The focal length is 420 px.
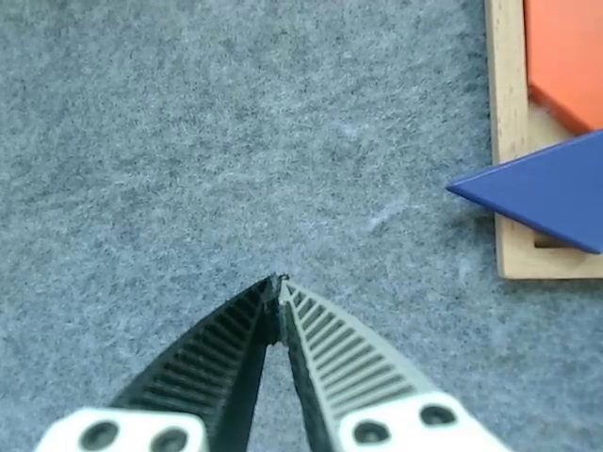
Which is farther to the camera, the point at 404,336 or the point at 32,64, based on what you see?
the point at 32,64

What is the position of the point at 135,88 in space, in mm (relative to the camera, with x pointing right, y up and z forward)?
(-68, 57, 175)

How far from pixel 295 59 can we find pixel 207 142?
1.82 inches

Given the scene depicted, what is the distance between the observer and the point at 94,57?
0.180 meters

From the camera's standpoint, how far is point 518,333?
0.466ft

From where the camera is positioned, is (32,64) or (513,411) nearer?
(513,411)

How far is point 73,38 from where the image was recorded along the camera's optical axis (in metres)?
0.183

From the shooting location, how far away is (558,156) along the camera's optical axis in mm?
125

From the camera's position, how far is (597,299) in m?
0.138

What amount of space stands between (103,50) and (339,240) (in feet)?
0.418

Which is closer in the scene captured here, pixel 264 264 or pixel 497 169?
pixel 497 169

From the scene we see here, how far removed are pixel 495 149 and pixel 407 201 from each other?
3.2 centimetres

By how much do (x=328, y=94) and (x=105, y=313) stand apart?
0.125m

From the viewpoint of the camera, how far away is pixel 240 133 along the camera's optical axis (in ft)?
0.541

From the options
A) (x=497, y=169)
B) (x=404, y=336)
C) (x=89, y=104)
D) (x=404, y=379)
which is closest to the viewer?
(x=404, y=379)

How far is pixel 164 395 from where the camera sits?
3.23 inches

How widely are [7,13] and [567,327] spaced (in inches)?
10.32

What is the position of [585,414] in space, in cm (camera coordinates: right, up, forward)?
(9.2, -6.1, 13.7)

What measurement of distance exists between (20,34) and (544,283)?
0.237m

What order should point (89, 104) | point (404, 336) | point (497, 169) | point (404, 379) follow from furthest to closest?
point (89, 104) → point (404, 336) → point (497, 169) → point (404, 379)

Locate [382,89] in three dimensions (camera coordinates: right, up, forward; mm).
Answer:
(29, 49, 154)

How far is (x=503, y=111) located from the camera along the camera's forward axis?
137 mm

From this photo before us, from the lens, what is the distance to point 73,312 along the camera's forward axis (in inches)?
7.04
